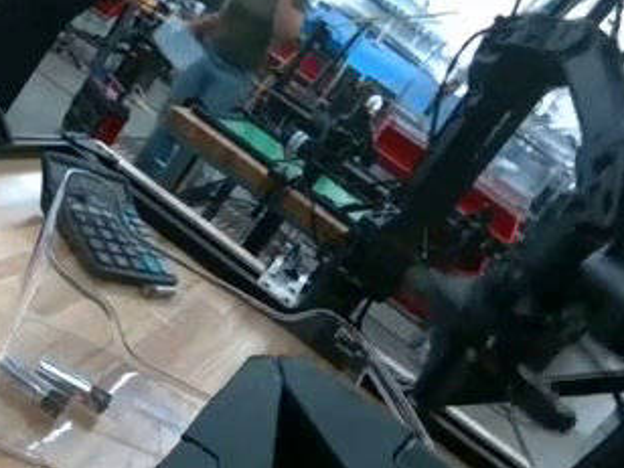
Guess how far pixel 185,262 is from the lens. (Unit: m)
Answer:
0.75 m.
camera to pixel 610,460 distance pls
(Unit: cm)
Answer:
80 cm.
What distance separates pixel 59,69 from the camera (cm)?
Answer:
479 cm.
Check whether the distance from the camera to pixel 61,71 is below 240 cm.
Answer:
No.
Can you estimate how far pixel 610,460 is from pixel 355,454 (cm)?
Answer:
84 cm.
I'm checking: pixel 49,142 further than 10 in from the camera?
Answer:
Yes.
